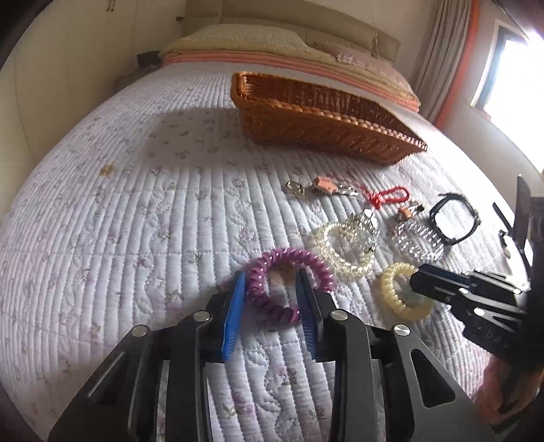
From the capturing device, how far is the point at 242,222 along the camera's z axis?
0.158 m

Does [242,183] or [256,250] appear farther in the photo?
[242,183]

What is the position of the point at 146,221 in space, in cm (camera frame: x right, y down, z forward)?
(-9.7, -0.2, 14.1)

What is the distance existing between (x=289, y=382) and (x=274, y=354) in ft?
0.064

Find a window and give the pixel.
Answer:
(509, 77)

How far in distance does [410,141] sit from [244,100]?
0.706 ft

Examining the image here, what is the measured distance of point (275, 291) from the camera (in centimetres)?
12.7

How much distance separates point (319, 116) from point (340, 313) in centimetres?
18.4

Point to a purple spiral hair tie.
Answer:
[286, 282]

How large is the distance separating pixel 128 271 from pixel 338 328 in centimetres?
12.9

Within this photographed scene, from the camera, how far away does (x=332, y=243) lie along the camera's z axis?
6.42 inches

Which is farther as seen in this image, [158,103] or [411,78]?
[411,78]

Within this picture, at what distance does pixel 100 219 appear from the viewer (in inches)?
5.17

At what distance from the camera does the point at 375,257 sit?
6.43 inches

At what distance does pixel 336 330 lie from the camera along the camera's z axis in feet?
0.229

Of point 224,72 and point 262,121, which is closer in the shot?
point 262,121

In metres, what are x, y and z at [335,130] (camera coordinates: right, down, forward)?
(0.072, -0.107, 0.212)

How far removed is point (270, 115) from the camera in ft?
0.621

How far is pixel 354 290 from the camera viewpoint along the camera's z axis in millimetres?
137

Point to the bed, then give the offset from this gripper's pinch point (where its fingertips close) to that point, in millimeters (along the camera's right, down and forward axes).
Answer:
(101, 238), offset (-131, -25, -8)
